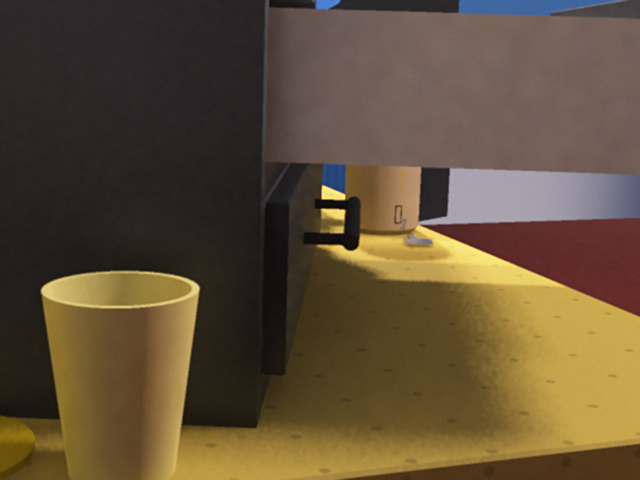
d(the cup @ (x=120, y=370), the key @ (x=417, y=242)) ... 59.0 cm
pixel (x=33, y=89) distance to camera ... 47.9 cm
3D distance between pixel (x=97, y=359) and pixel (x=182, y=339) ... 3.6 cm
